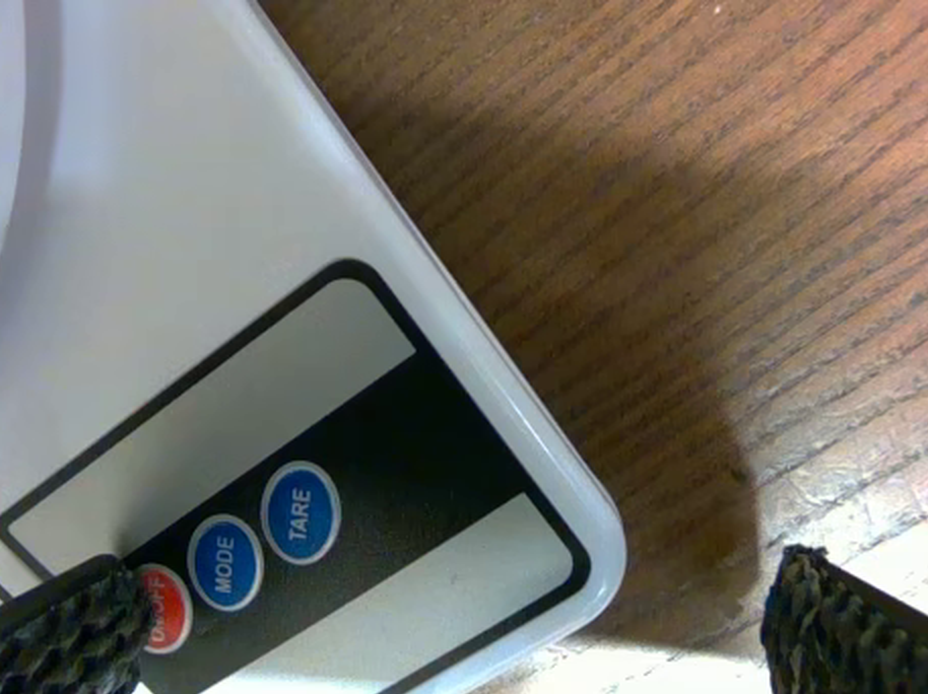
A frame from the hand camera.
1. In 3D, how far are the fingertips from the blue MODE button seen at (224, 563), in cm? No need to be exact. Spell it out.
Three centimetres.
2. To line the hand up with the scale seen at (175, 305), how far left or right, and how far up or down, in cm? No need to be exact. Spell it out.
Left: four centimetres, up: four centimetres.
